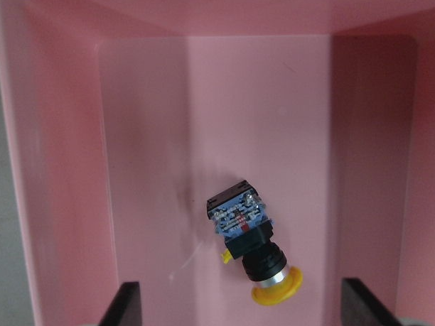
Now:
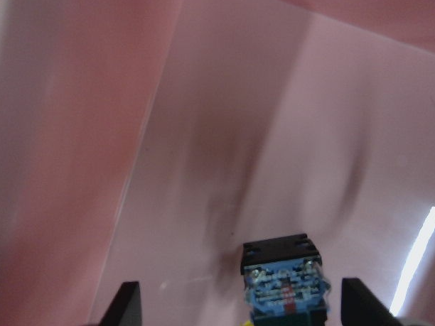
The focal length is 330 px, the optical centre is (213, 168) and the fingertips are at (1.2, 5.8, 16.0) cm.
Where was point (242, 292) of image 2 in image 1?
[213, 230]
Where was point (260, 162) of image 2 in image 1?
[193, 147]
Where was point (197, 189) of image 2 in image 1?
[158, 182]
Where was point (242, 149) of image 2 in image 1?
[177, 143]
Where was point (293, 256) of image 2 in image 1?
[236, 194]
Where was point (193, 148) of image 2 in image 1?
[144, 155]
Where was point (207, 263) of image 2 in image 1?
[187, 223]
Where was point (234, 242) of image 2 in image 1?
[197, 205]
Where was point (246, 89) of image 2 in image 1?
[164, 102]
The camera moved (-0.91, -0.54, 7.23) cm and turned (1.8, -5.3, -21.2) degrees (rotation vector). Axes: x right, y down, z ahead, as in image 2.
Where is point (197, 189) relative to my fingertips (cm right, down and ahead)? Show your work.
In image 1: (158, 182)
Lens distortion: small, but the shift is too small to rely on once the turn is undone
Depth ≈ 16.4 cm
Right of the camera = (x - centre x) * depth / focal length = (197 - 213) * 16.4 / 330 = -0.8 cm
Down from the camera = (y - centre y) * depth / focal length = (189 - 168) * 16.4 / 330 = 1.0 cm
Offset = (right, down, depth) - fingertips = (-0.8, 1.0, 16.4) - (1.2, 5.8, 16.0) = (-2.0, -4.8, 0.4) cm
Between the fingers? no
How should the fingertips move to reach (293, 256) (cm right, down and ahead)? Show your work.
In image 1: (236, 194)
Lens distortion: small
Without the rotation = (236, 194) rotated by (-1.8, 5.3, 21.2) degrees = (253, 217)
Parallax in x = 253 - 293 = -40 px
Pixels from centre = 253 - 213 = 40 px
Depth = (focal length * move right - pixels from centre * move ahead) / parallax = (330 * (-0.91) - 40 * 7.23) / (-40) = (-300.3 - 289.2) / (-40) = -589.5 / (-40) = 14.7 cm
Right of the camera = (x - centre x) * depth / focal length = (293 - 213) * 14.7 / 330 = 3.6 cm
Down from the camera = (y - centre y) * depth / focal length = (256 - 168) * 14.7 / 330 = 3.9 cm
Offset = (right, down, depth) - fingertips = (3.6, 3.9, 14.7) - (1.2, 5.8, 16.0) = (2.4, -1.9, -1.3) cm
Between the fingers? no
